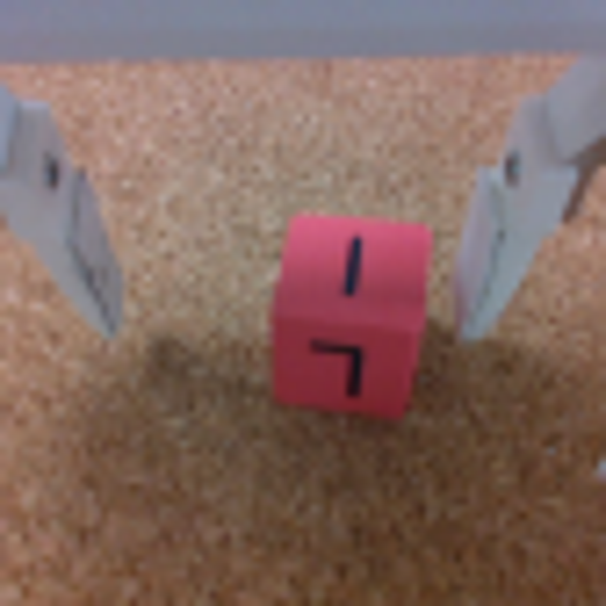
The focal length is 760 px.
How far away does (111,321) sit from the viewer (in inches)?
8.01

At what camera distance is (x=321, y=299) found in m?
0.17

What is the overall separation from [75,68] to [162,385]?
152mm

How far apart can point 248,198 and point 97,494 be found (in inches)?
4.23

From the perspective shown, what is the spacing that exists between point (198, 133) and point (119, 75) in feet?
0.15

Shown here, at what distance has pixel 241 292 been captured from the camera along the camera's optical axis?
219mm

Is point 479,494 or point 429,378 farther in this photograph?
point 429,378

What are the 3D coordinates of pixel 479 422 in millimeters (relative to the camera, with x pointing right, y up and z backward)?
(43, -30, -191)

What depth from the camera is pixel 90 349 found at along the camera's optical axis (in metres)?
0.20

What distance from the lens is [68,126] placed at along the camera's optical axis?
266mm

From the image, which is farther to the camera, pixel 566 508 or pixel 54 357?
pixel 54 357

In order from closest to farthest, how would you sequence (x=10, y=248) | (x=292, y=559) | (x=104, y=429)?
(x=292, y=559) < (x=104, y=429) < (x=10, y=248)

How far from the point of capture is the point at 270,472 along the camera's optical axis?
0.595 feet

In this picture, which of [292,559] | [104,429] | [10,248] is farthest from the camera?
[10,248]

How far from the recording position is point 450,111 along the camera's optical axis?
277mm

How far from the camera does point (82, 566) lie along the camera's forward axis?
0.546 ft

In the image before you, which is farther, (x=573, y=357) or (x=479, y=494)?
(x=573, y=357)

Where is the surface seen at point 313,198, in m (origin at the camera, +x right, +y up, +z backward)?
(0.001, 0.034, -0.245)

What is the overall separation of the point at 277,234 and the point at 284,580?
0.11 meters

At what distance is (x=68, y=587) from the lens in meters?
0.16

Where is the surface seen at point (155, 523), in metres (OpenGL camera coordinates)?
(-0.035, -0.050, -0.173)

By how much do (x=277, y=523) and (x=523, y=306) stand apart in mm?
94

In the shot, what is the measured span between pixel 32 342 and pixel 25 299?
1.6 centimetres
